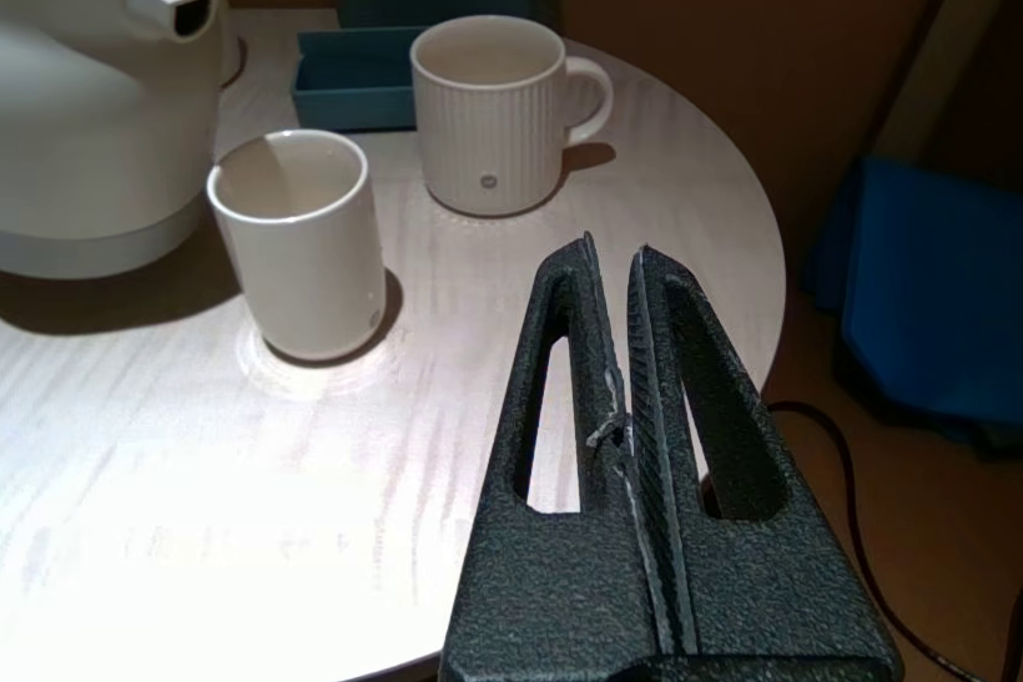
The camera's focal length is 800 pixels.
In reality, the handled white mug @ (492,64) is 121 mm wide.
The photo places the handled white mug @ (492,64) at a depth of 507 mm.
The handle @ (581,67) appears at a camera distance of 479 mm.
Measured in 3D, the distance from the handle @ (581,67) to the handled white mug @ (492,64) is 64 mm.
